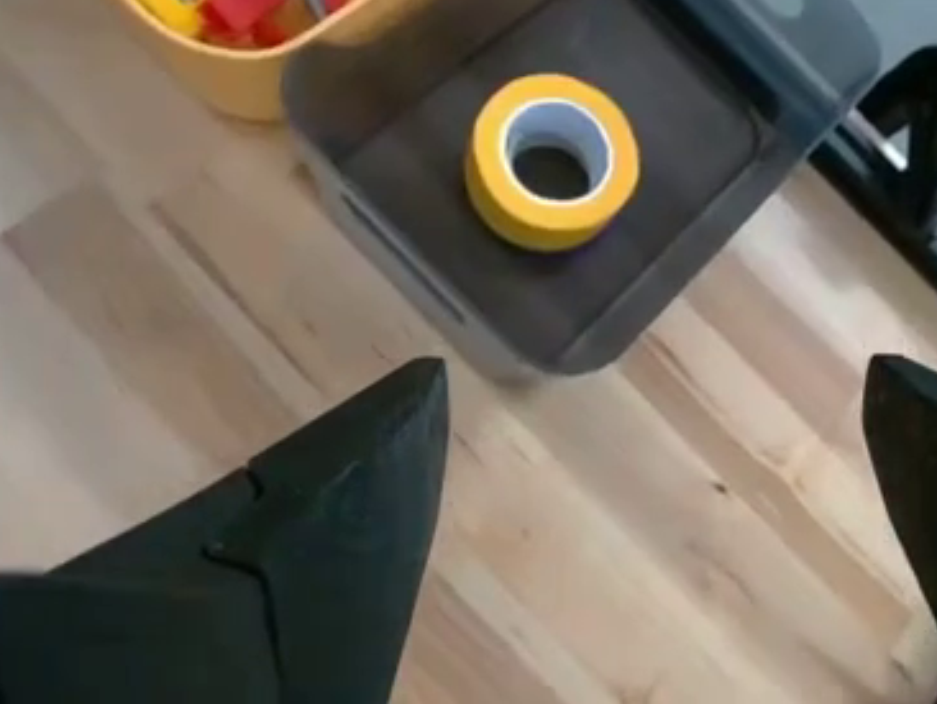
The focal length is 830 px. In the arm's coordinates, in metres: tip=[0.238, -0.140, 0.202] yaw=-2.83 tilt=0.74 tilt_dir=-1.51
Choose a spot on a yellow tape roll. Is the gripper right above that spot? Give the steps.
Yellow tape roll: at (551, 108)
Going straight down, the gripper lands at: (487, 488)
Offset right in the picture ≈ 0.011 m
Offset up in the picture ≈ 0.133 m
Picture right, in the arm's axes = (cos(yaw), sin(yaw)) = (cos(-2.83), sin(-2.83)) = (-0.952, -0.307)
Picture up, in the arm's axes = (-sin(yaw), cos(yaw)) = (0.307, -0.952)
Move = offset right × picture right + offset up × picture up = 0.011 × (-0.952, -0.307) + 0.133 × (0.307, -0.952) = (0.030, -0.130) m
Goal = tip + move = (0.238, -0.140) + (0.030, -0.130) = (0.268, -0.270) m
Length of the move = √(0.030² + (-0.130)²) = 0.133 m
Lined up (within 0.02 m)? 0.133 ≥ 0.02, so no
